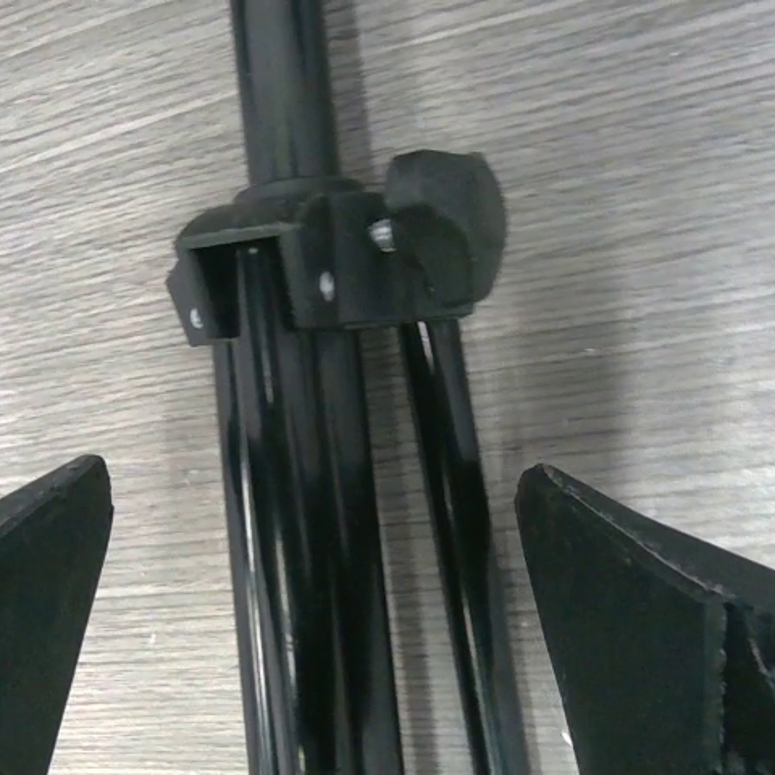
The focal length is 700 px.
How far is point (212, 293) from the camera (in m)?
0.112
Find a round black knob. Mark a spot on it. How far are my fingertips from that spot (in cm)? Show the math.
Where the fingertips would meet: pixel (311, 481), depth ≈ 14.9 cm
Round black knob: pixel (446, 202), depth ≈ 10.6 cm
Ahead = object depth - fingertip depth = 10.6 - 14.9 = -4.3 cm
Right of the fingertips ≈ 2.1 cm
Down from the fingertips ≈ -4.7 cm
Straight-line distance = sqrt(ahead^2 + right^2 + down^2) = sqrt((-4.3)^2 + 2.1^2 + (-4.7)^2) = 6.7 cm
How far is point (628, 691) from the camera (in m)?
0.097
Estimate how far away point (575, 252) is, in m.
0.148
